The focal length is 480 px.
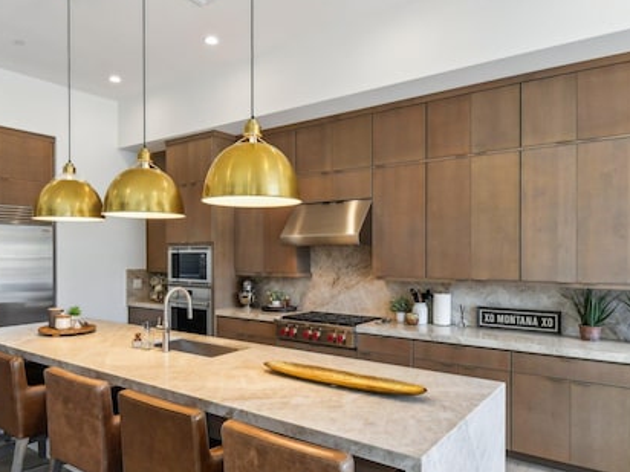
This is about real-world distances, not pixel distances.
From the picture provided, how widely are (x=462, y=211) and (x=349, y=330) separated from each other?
4.35 feet

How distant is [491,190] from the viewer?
3.86m

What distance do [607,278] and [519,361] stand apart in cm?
80

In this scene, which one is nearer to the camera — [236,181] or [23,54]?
[236,181]

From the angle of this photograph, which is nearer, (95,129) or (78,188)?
(78,188)

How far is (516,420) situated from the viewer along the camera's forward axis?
136 inches

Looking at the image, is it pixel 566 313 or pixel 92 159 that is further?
pixel 92 159

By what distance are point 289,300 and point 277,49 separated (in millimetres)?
2509

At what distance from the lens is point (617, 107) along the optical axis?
11.3 ft

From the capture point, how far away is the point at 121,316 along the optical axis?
5.84 meters

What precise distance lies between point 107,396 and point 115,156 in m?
4.46

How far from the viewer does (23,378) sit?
2.48 metres

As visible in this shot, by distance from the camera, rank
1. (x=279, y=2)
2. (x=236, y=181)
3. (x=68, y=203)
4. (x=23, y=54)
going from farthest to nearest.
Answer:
(x=23, y=54) > (x=279, y=2) > (x=68, y=203) > (x=236, y=181)

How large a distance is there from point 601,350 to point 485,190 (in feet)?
4.50

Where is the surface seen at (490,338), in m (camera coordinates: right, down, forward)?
(1.25, 0.75, 3.59)

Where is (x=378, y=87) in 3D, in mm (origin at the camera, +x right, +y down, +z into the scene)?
(477, -1147, 3889)

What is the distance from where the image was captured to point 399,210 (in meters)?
4.27

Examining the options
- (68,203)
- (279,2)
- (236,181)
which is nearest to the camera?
(236,181)

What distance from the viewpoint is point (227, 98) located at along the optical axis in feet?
15.8

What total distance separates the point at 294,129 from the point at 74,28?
2.13 metres

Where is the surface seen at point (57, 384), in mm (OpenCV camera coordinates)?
(-1230, 707, 2164)

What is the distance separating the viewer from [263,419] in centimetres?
173

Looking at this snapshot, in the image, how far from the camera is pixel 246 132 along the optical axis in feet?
7.59
